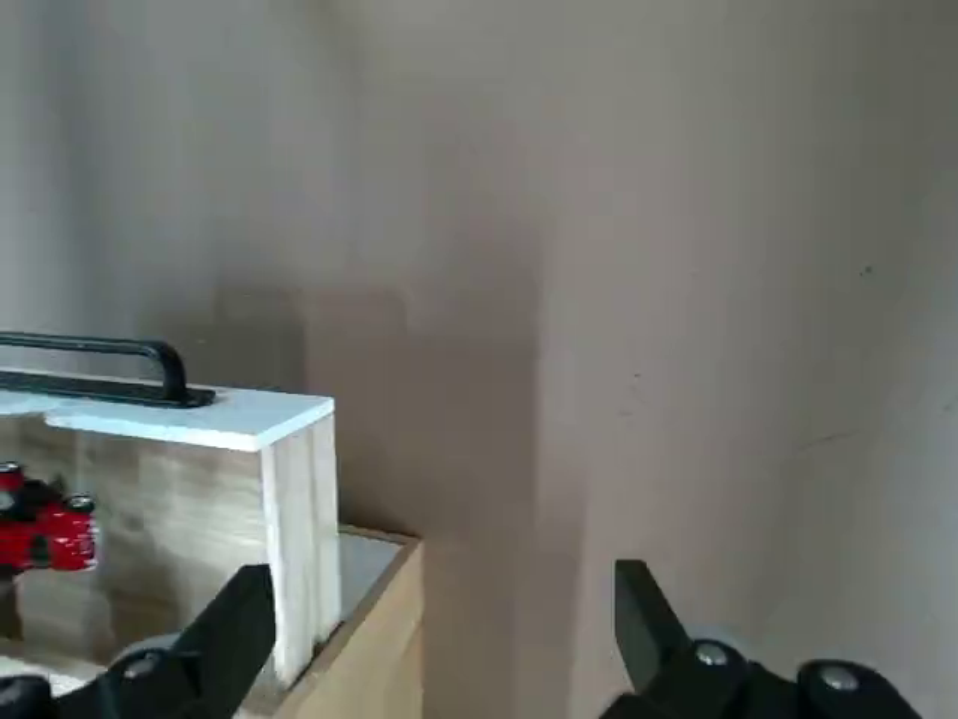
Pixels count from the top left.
Gripper-to-black handle near x=174, y=393 alignment offset, please. Report lengths in centimetres. Answer: 17.4 cm to the left, then 1.4 cm up
Does the red toy car lie closer than 82 cm to the tips of the claw? (Y/N) Answer: Y
how far forward must the claw go to be level with the black handle near x=174, y=393
Report lengths in centimetres. Answer: around 18.9 cm
